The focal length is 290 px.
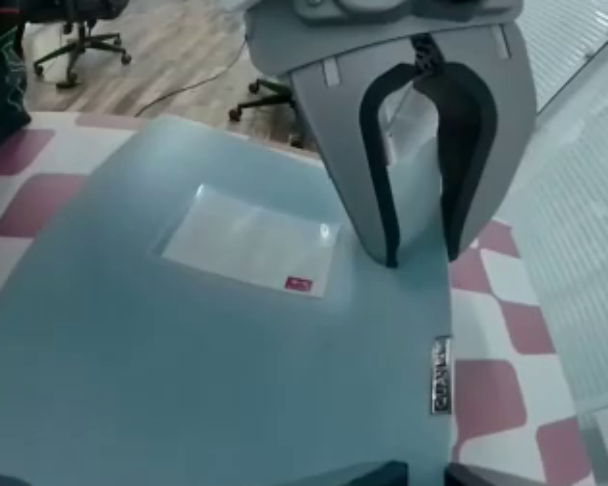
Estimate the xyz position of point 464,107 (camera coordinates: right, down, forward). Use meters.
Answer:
(0.065, -0.066, 0.117)

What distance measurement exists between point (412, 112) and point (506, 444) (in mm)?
2069

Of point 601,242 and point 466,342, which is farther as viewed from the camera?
point 601,242

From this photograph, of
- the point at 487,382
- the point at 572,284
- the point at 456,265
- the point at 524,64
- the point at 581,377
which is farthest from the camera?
the point at 572,284

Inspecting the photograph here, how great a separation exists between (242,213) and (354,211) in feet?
0.375

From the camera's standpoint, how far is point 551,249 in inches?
24.15

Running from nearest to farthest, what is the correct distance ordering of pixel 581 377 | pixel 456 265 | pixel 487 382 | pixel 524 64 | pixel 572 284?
pixel 524 64
pixel 487 382
pixel 456 265
pixel 581 377
pixel 572 284

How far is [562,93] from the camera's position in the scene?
0.672 m

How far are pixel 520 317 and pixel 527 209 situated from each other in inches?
27.57

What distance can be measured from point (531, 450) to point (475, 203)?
210 millimetres

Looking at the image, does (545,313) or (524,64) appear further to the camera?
(545,313)

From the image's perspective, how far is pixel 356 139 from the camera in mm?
121

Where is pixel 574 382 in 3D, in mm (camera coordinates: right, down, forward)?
(624, 314, 427)

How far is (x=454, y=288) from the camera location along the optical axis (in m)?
0.244

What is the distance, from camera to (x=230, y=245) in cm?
20.7

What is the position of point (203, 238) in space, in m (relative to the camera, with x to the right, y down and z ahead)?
(-0.067, -0.004, 0.209)

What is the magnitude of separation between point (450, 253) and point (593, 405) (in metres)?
0.624

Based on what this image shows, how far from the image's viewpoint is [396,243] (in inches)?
5.38

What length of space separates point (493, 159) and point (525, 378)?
0.701 ft

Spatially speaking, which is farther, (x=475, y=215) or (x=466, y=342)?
(x=466, y=342)

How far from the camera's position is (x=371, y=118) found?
0.122m

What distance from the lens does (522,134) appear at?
10.4 cm

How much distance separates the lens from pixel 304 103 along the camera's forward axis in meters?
0.117
